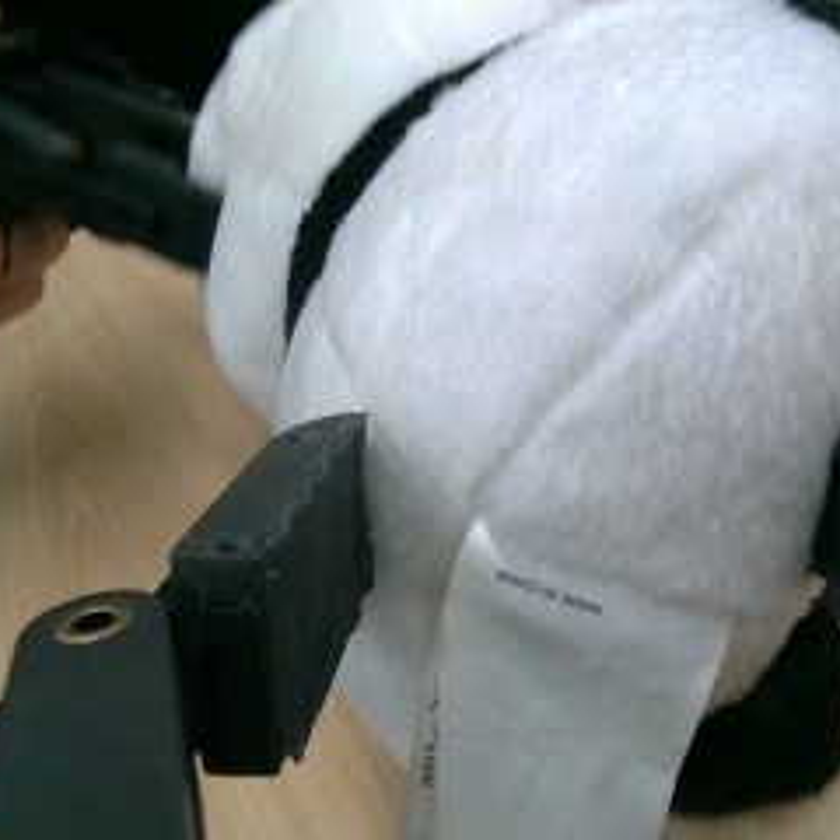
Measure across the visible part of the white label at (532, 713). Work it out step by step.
True size ~ 3.7 cm
Edge pixels: (432, 677), (676, 765)
Size in pixels = sqrt((676 - 432)**2 + (765 - 677)**2) = 259 px
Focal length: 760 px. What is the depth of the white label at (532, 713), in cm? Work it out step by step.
Distance from the camera = focal length * true size / size in pixels = 760 * 3.7 / 259 = 10.9 cm
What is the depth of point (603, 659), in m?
0.106
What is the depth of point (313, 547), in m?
0.082
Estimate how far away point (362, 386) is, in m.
0.110
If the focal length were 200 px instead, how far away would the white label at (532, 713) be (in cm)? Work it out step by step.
Distance from the camera = focal length * true size / size in pixels = 200 * 3.7 / 259 = 2.9 cm
